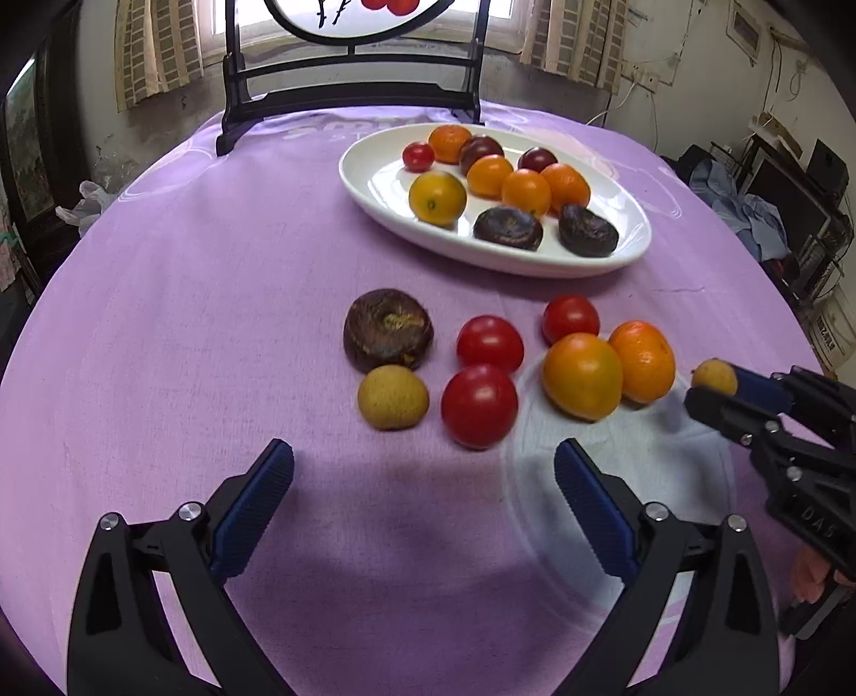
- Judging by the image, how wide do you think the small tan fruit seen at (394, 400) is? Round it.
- 1 inch
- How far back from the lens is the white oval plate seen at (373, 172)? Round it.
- 10 inches
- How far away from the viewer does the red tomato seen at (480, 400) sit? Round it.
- 5 inches
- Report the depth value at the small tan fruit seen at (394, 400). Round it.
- 5 inches
